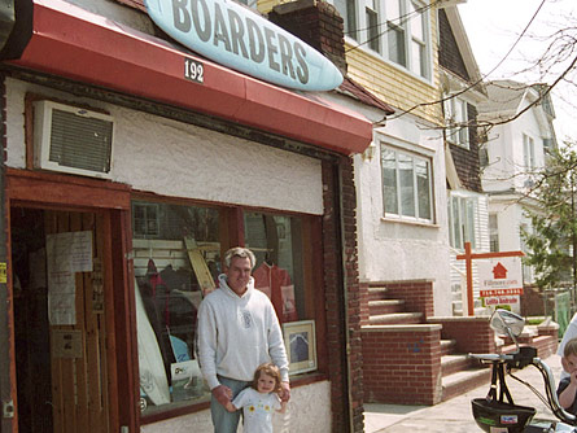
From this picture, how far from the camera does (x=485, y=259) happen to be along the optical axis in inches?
712

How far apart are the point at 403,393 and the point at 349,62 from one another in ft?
17.9

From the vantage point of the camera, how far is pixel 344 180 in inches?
349

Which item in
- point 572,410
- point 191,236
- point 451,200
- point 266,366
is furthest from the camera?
point 451,200

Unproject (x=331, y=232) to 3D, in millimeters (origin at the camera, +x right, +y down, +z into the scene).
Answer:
(423, 160, 8609)

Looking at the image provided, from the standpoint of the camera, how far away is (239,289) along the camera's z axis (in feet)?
20.1

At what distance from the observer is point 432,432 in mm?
9276

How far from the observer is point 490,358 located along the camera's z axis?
4.56 metres

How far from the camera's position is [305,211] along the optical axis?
8.36m

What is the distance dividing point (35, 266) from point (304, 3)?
13.5 ft

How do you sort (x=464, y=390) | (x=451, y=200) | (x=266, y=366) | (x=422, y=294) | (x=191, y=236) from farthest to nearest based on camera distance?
(x=451, y=200)
(x=422, y=294)
(x=464, y=390)
(x=191, y=236)
(x=266, y=366)

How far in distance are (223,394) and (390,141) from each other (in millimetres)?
9831

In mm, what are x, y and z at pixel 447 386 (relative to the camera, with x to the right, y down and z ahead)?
(2140, 2288, 11667)

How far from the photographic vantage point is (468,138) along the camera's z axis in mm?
23397

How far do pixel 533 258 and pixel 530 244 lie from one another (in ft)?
1.41

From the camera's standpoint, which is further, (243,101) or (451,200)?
(451,200)

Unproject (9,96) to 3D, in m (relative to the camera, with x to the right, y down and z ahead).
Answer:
(-1.70, -0.73, 5.39)

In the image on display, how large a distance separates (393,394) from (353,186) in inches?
144

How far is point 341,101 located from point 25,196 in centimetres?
434

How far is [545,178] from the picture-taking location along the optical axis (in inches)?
523

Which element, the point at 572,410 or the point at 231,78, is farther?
the point at 231,78

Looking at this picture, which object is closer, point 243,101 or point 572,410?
point 572,410

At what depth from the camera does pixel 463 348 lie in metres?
13.9
